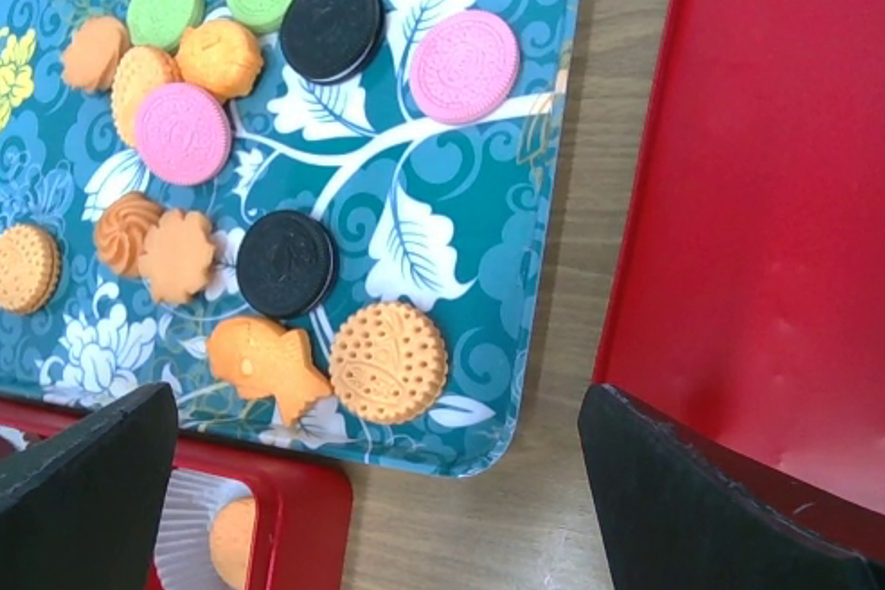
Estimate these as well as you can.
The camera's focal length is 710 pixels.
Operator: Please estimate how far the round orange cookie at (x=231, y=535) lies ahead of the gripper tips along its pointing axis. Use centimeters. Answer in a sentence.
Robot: The remaining forward travel before the fingers are even with the round orange cookie at (x=231, y=535) is 6.4 centimeters.
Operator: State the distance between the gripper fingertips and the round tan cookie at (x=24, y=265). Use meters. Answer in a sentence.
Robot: Right now, the round tan cookie at (x=24, y=265) is 0.295 meters from the gripper tips.
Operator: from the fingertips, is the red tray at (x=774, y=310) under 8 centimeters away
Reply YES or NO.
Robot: NO
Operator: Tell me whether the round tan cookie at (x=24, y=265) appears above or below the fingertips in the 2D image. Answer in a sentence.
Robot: In the 2D image, the round tan cookie at (x=24, y=265) is above the fingertips.
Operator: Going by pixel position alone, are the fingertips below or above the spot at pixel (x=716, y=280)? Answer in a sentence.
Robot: The fingertips appear below the spot at pixel (x=716, y=280) in the camera image.
